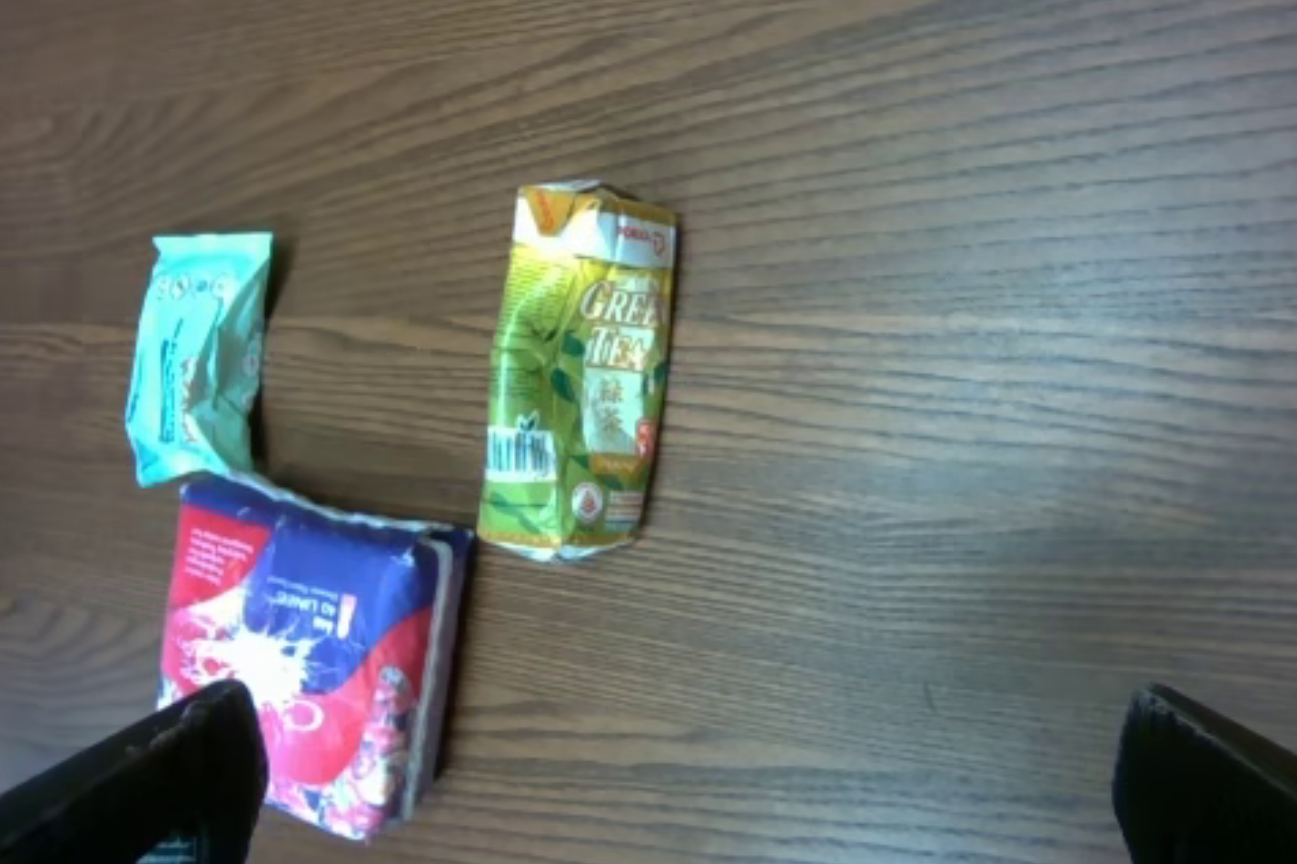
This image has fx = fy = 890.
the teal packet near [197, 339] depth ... 0.420 m
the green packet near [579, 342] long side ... 0.132 m
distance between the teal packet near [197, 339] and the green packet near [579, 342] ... 0.217 m
